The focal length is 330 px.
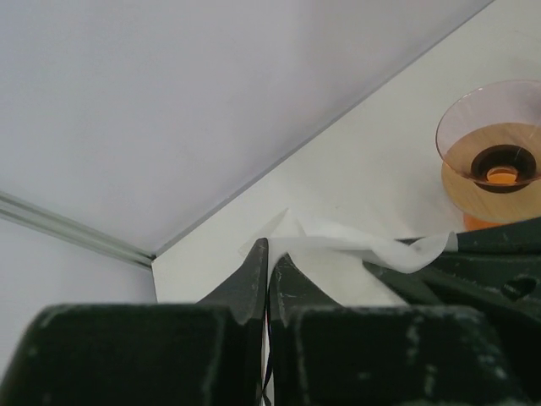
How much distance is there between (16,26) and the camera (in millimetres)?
419

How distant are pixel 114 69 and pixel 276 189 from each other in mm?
363

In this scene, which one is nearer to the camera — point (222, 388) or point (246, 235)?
point (222, 388)

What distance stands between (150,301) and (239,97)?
504 millimetres

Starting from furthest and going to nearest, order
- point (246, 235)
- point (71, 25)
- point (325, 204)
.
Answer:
point (246, 235) > point (325, 204) > point (71, 25)

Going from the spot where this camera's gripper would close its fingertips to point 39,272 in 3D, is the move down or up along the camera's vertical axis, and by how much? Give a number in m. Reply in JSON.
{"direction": "down", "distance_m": 0.102}

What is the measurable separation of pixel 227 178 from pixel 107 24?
1.203 feet

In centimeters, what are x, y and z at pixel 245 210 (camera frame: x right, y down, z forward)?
(-6.1, 1.0, 71.9)

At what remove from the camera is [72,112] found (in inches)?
20.39

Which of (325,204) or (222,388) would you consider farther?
(325,204)

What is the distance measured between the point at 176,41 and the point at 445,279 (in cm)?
51.1

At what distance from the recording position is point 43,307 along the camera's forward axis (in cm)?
55.2

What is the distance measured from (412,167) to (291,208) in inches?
9.27

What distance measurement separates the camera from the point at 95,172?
0.610 metres

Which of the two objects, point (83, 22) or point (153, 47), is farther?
point (153, 47)

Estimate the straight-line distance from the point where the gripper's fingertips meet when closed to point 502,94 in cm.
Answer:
31.8

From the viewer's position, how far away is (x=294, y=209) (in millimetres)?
652

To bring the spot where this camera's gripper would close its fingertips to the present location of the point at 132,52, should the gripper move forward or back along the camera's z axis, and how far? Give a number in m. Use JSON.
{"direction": "forward", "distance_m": 0.338}

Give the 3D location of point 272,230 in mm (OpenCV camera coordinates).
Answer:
(-2, 50, 656)

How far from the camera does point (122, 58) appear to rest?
488 millimetres

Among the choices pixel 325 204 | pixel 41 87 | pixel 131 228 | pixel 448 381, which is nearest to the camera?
pixel 448 381

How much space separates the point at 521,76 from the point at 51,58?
71.8 centimetres

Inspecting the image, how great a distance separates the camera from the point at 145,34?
47.6 centimetres

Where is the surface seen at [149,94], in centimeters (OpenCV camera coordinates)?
(-20.5, -18.3, 54.1)

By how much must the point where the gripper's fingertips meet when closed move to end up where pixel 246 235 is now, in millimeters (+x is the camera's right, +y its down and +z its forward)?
(-54, 45, 537)

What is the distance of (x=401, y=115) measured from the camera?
616mm

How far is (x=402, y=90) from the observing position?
64.0cm
